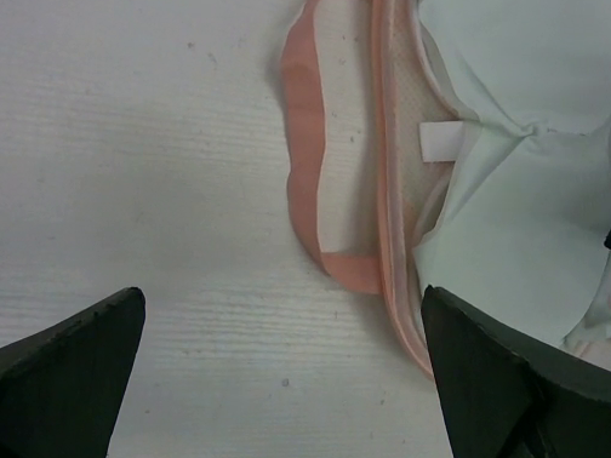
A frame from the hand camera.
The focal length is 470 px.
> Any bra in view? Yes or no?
Yes.
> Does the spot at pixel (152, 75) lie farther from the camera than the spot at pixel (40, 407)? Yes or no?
Yes.
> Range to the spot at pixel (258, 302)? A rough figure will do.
Roughly 26 cm.
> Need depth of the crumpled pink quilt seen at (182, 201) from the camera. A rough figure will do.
No crumpled pink quilt in view.
